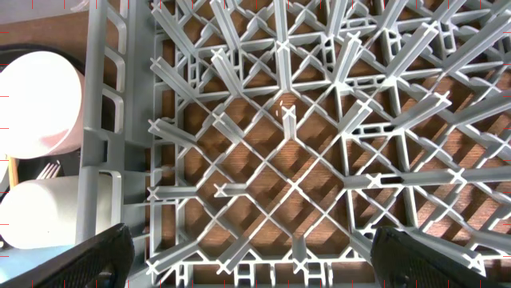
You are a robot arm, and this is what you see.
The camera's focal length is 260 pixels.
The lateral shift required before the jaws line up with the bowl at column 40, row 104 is 26.9 cm left.
